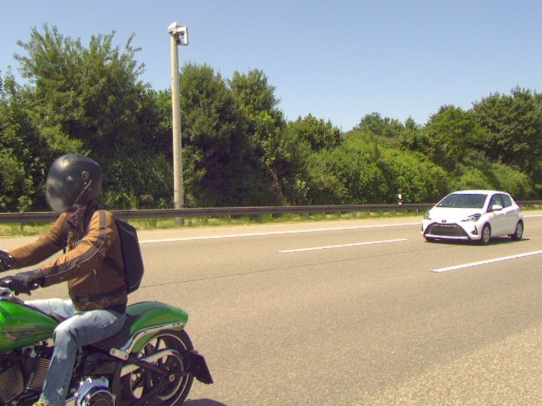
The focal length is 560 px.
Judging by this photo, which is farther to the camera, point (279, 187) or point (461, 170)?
point (461, 170)

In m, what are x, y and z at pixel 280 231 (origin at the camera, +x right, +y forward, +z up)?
(0.26, 20.00, -0.95)

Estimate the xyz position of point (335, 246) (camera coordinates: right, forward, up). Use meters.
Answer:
(1.61, 15.08, -1.08)

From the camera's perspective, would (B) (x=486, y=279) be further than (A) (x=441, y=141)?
No

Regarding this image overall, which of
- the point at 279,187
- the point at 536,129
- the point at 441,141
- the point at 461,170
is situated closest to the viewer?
the point at 279,187

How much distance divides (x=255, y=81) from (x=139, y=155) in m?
12.2

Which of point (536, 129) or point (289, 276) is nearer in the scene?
point (289, 276)

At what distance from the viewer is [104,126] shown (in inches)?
1026

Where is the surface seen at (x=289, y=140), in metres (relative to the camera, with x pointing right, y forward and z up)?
(1.04, 35.01, 3.73)

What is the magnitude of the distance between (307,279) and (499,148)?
64.2 m

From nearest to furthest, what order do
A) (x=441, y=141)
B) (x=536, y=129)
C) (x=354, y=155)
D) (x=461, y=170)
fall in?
(x=354, y=155) → (x=441, y=141) → (x=461, y=170) → (x=536, y=129)

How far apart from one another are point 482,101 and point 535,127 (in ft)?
24.8

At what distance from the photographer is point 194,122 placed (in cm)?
3014

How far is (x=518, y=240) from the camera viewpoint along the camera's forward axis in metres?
18.2

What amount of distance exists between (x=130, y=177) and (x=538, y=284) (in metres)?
20.3

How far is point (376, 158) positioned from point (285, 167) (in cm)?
1004

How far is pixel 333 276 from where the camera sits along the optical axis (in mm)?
9985

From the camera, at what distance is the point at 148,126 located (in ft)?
95.7

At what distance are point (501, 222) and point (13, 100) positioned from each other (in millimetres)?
18788

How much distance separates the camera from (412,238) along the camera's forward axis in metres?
18.1

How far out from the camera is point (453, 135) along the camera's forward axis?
5741cm

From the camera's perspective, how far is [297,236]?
17.6 meters

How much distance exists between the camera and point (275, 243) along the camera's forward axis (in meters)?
15.4
